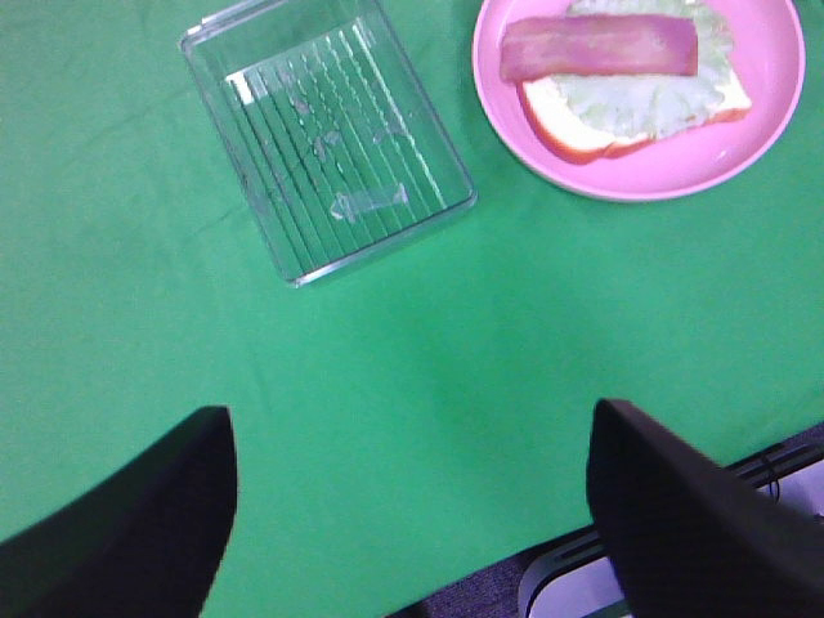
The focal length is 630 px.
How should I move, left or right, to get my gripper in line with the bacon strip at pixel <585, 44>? right
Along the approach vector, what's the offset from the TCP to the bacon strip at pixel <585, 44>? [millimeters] about 344 millimeters
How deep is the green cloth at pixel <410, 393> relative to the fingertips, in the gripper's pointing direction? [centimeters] about 26.2 centimeters
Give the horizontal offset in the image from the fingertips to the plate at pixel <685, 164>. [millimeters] 188 millimeters right
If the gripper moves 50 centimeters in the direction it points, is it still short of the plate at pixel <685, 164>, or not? no
